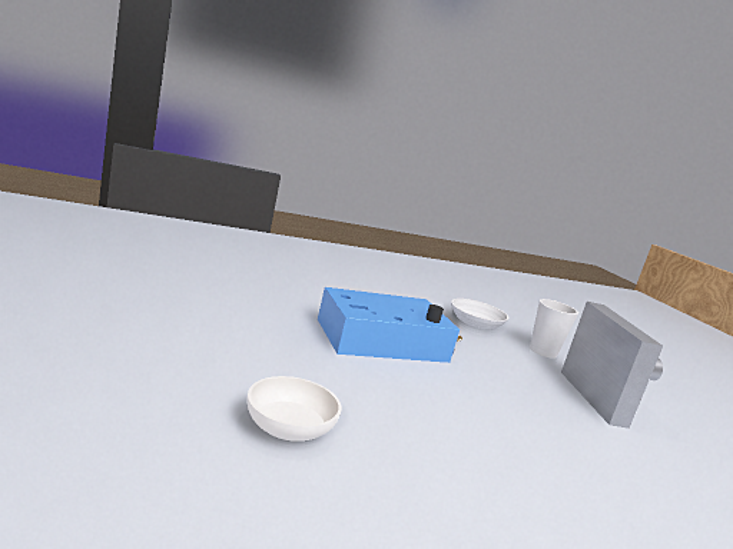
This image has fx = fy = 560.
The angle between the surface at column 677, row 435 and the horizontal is 0°.
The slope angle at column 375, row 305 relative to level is 0°.
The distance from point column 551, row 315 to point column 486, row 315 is 6 inches.
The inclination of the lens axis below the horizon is 15°.
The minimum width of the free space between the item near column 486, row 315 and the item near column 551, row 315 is 2 inches.
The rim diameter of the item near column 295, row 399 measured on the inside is 3 inches.
